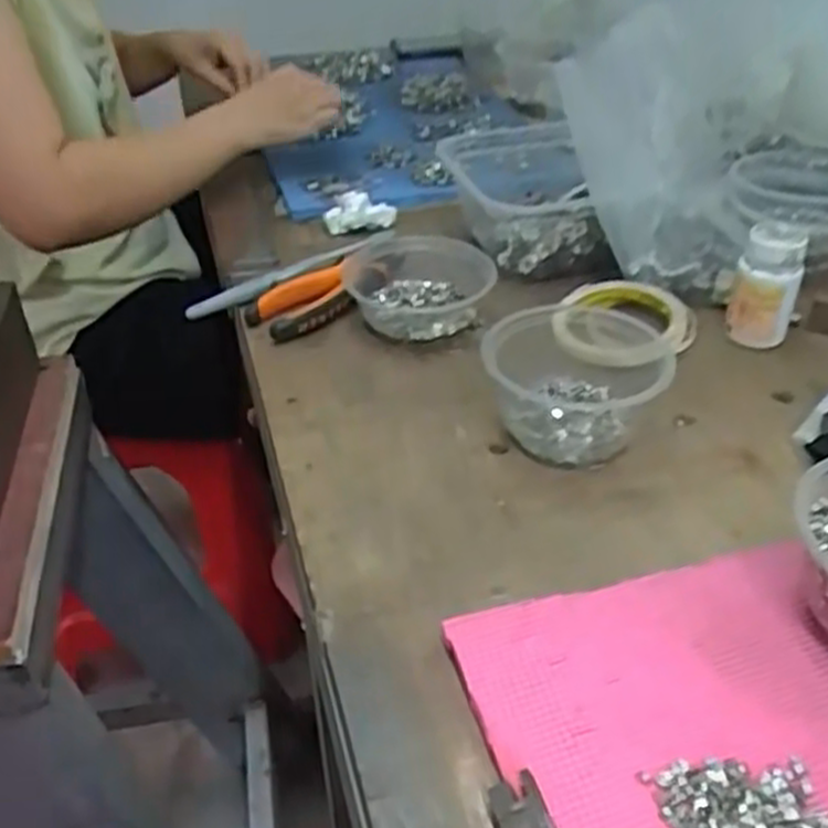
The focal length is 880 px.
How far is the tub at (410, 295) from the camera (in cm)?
69.4
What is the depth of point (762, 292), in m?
0.623
